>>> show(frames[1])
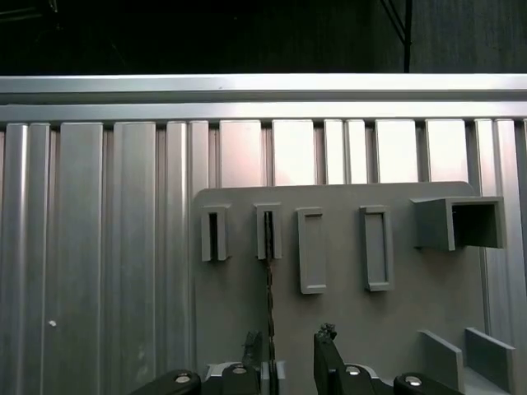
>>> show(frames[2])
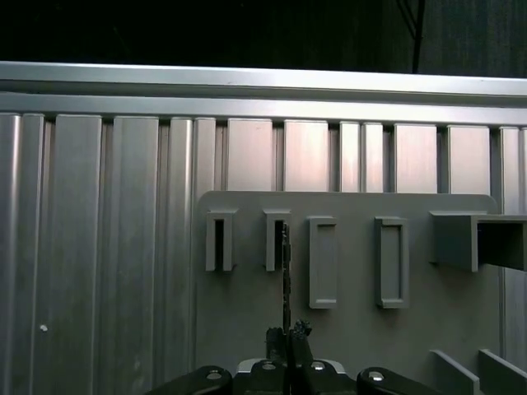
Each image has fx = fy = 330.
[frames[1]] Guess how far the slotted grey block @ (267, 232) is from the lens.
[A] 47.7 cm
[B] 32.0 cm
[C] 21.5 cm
[C] 21.5 cm
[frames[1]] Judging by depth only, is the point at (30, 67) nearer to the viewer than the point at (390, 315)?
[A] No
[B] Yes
[A] No
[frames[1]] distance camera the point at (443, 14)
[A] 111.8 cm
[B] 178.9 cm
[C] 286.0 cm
[A] 111.8 cm
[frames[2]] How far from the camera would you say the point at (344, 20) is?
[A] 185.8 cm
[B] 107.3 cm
[B] 107.3 cm
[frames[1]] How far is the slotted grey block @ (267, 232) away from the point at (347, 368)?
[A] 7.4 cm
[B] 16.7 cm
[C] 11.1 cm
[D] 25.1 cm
[C] 11.1 cm
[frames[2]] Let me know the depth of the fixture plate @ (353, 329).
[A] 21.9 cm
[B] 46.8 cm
[A] 21.9 cm
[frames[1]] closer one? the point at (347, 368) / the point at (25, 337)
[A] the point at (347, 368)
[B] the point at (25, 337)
[A] the point at (347, 368)
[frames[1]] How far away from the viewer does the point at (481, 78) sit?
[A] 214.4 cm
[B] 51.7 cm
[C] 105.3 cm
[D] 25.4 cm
[D] 25.4 cm
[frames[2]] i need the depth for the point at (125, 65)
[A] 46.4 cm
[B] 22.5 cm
[B] 22.5 cm
